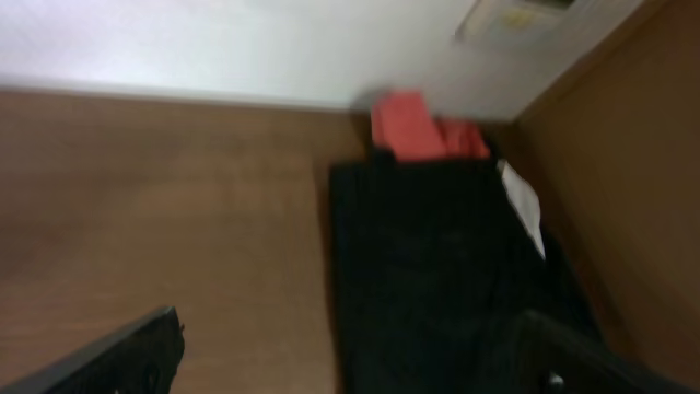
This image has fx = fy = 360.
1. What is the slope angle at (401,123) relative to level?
41°.
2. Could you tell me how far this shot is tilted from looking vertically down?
37°.
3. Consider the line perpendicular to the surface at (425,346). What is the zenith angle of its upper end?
7°.
